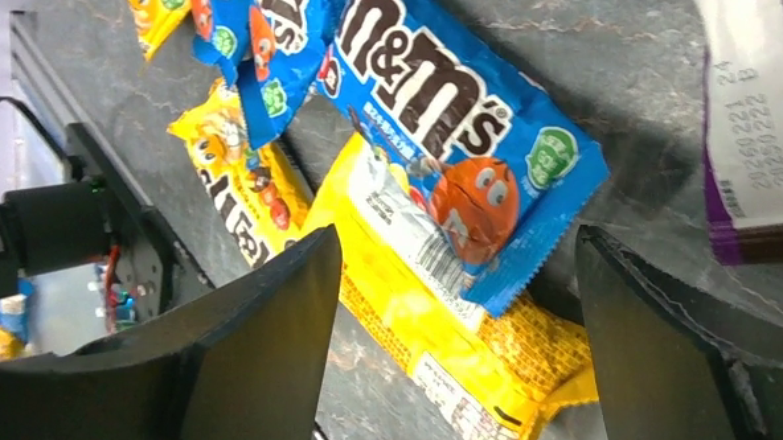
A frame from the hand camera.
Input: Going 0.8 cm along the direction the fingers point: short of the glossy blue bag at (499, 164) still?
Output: Yes
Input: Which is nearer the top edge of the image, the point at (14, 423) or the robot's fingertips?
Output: The robot's fingertips
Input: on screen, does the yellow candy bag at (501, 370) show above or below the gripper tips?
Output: Below
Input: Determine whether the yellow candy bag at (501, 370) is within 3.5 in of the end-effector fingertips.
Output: Yes
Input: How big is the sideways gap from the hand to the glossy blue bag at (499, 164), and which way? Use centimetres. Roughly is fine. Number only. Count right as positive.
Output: 1
